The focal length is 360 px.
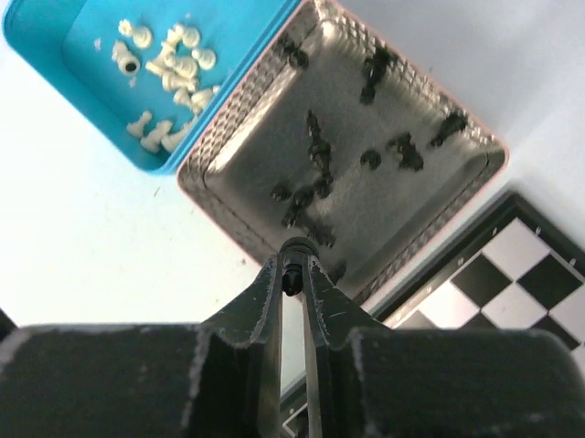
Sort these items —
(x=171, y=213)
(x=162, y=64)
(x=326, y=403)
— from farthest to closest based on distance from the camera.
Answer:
(x=171, y=213) > (x=162, y=64) > (x=326, y=403)

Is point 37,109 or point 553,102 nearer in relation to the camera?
point 553,102

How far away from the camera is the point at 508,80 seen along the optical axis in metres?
0.254

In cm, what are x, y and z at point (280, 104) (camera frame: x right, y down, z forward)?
(-1.3, -9.5, 29.1)

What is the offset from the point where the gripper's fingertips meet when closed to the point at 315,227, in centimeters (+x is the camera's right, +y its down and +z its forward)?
(1.7, -1.2, 14.3)

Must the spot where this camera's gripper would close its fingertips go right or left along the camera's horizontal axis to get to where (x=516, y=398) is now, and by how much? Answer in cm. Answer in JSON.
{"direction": "right", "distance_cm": 2.0}

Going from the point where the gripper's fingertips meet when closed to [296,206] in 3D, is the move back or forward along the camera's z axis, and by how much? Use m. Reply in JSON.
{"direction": "forward", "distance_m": 0.142}

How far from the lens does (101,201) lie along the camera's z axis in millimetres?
346

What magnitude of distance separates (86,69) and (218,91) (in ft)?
0.569

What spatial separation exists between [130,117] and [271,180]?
0.145m

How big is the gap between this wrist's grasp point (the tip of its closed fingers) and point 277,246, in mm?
158

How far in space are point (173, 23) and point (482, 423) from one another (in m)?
0.354

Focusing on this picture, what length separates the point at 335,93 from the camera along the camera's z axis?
0.921ft

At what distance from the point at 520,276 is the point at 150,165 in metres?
0.291

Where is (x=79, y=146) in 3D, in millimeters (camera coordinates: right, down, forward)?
(-212, -73, 344)

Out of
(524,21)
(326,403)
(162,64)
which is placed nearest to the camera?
(326,403)

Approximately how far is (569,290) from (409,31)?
22.0 centimetres

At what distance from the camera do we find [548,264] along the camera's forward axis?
0.249 meters

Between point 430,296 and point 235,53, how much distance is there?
25.0cm

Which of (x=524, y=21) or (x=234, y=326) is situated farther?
(x=524, y=21)

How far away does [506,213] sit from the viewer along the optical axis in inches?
9.91

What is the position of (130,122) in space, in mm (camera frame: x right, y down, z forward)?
(-151, -90, 323)

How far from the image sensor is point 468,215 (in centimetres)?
26.9

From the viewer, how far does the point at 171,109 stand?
0.312m

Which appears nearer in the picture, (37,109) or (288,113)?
(288,113)

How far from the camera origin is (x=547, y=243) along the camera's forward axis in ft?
0.813

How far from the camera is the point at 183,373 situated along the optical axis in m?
0.031
